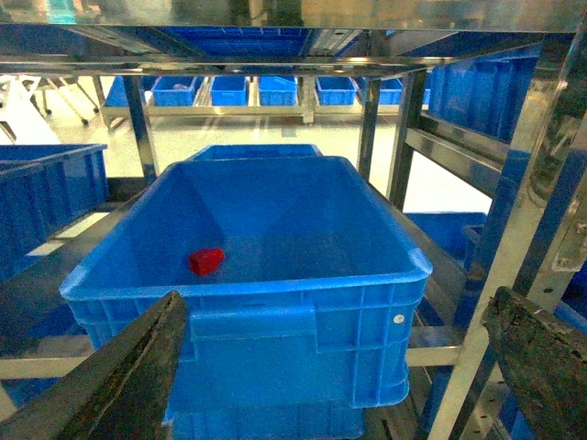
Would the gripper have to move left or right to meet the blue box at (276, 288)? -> left
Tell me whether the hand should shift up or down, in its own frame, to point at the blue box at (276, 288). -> down
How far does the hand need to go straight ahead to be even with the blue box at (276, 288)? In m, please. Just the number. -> 0.161
